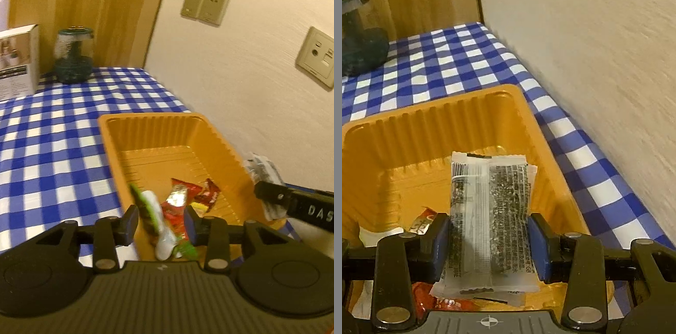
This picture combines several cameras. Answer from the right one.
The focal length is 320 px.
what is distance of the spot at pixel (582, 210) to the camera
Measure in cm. Relative to the camera, the spot at pixel (582, 210) sits at a depth of 31.7 centimetres.
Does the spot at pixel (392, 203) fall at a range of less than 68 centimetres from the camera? Yes
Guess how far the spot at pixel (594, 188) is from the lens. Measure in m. The spot at pixel (594, 188) has a depth from the camera of 0.335 metres.
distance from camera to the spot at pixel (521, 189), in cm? From where the picture was taken, the spot at pixel (521, 189) is about 15.5 centimetres away.
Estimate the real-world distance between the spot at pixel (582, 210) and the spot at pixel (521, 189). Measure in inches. Going straight from the spot at pixel (582, 210) to the spot at pixel (521, 189) covers 7.0 inches.
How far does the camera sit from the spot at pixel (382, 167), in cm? The spot at pixel (382, 167) lies at roughly 38.4 centimetres from the camera.
